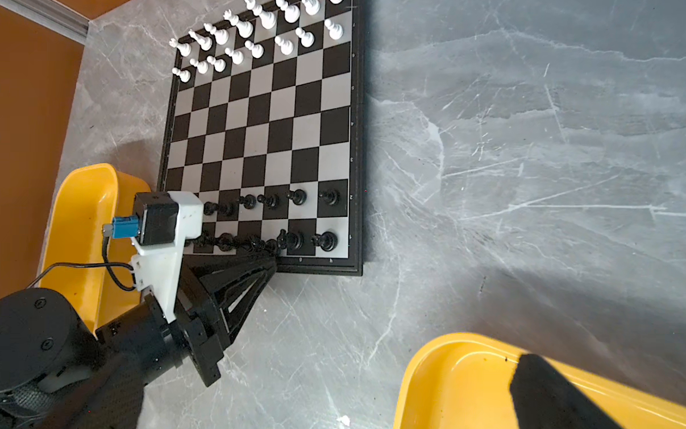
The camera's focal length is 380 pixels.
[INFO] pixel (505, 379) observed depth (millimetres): 315
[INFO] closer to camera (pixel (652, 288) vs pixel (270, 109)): pixel (652, 288)
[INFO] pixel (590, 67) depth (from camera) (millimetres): 308
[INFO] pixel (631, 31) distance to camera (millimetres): 297
